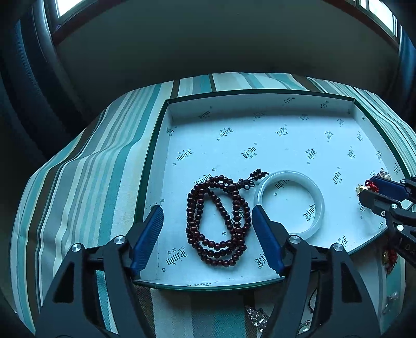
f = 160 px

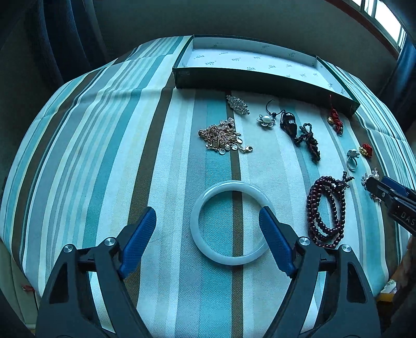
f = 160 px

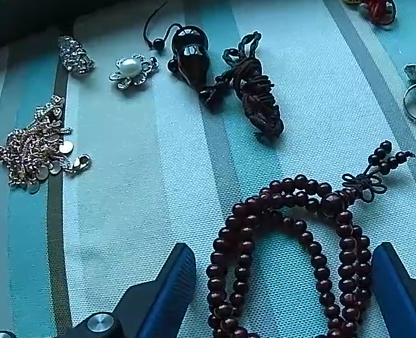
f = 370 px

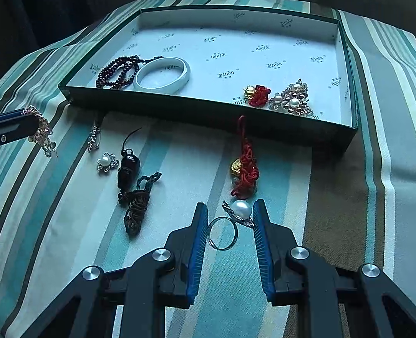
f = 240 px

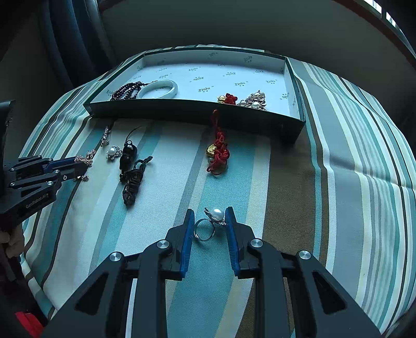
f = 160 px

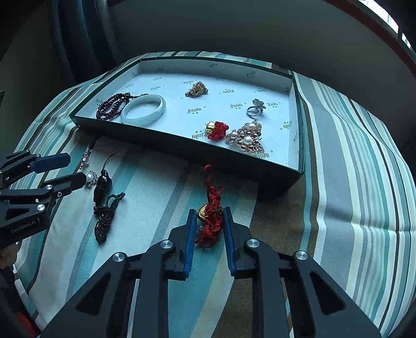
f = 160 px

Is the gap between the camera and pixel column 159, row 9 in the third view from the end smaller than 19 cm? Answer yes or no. No.
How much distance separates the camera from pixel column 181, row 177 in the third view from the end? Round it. 19 cm.
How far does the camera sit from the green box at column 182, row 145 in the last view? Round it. 14 cm.
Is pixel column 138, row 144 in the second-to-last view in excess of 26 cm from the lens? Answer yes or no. No.
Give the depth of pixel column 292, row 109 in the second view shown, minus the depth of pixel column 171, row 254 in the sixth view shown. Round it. 12 cm.
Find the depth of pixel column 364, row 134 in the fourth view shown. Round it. 19 cm.
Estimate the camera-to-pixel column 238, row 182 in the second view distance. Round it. 14 cm.
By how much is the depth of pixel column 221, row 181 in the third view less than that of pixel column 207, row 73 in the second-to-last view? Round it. 11 cm.
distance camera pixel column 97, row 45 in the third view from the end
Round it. 28 cm.
